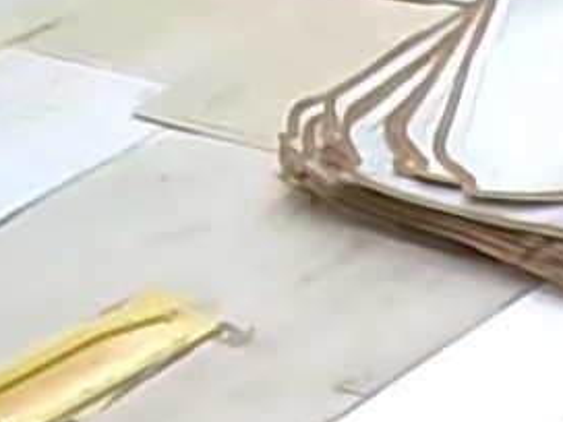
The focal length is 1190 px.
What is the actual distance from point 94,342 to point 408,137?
28.8 cm

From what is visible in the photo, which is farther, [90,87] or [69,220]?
[90,87]

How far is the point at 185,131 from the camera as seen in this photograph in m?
0.998

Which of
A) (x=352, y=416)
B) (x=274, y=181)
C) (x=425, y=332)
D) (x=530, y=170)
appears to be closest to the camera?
(x=352, y=416)

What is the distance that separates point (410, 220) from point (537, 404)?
19.8cm

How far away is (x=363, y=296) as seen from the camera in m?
0.733

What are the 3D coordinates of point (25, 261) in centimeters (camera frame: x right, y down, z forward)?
(-18.9, 3.8, 90.4)

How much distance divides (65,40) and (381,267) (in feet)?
1.700

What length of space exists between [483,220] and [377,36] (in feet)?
1.431

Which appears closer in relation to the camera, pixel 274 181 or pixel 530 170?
pixel 530 170

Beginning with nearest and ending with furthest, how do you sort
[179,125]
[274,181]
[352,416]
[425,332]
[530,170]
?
[352,416] → [425,332] → [530,170] → [274,181] → [179,125]

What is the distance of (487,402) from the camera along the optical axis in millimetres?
654

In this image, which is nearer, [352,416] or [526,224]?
[352,416]

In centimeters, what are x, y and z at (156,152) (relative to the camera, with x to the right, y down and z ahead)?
(-10.1, -4.8, 97.6)

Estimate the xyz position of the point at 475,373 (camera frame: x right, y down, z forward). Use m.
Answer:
(0.111, 0.093, 0.680)

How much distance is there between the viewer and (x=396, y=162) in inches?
33.20

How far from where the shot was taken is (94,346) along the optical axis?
72.5 centimetres

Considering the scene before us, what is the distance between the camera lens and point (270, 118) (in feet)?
3.328

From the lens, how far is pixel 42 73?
1093mm

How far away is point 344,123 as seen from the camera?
90.7 cm

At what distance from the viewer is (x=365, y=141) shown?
0.876 m

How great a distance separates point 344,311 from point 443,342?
6.3 centimetres

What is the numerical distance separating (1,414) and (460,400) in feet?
0.847
